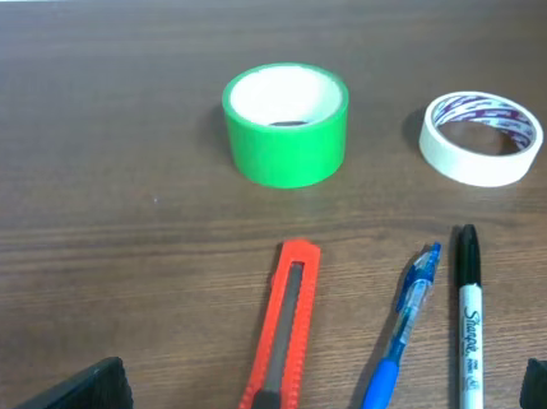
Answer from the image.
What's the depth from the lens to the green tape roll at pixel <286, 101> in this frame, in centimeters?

It's roughly 33.9 cm from the lens.

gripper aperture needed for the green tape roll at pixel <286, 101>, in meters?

My estimate is 0.081 m.

